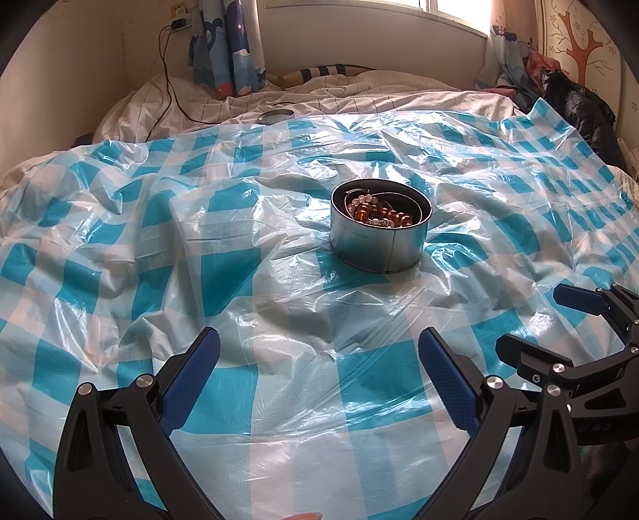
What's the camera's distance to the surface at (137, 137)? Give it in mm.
~443 mm.

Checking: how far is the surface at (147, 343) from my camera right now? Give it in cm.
~17.0 cm.

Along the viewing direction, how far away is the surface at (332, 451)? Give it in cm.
~11.1 cm.

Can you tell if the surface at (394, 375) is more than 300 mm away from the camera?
No.

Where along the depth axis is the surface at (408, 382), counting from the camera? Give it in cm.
~14.5 cm.

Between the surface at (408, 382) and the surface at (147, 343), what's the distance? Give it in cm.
~21.3 cm.

